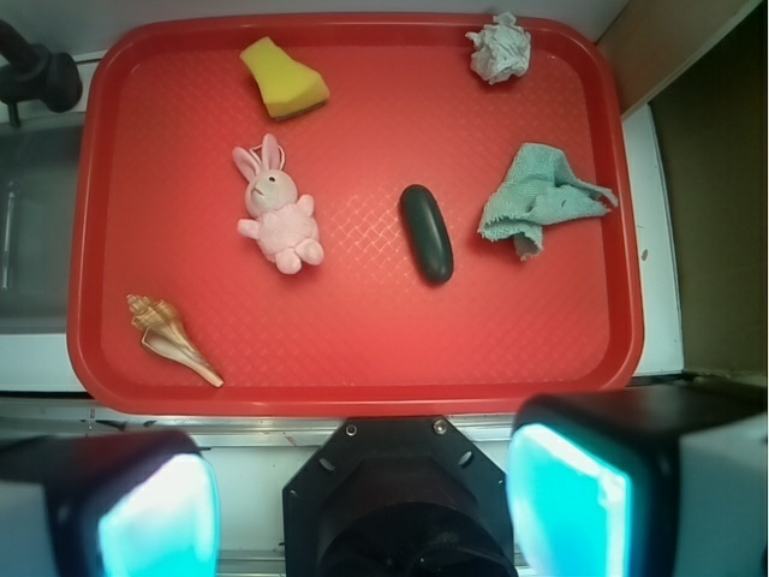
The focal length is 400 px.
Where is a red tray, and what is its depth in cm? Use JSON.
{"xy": [361, 390], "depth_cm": 26.9}
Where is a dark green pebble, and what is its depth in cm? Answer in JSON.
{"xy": [427, 232], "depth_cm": 26.4}
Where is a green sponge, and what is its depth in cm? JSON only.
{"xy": [282, 79], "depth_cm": 27.1}
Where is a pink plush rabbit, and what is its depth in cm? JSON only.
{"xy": [278, 207], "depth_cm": 25.2}
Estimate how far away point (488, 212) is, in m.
0.26
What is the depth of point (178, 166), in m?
0.29
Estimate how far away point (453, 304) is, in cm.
27.6
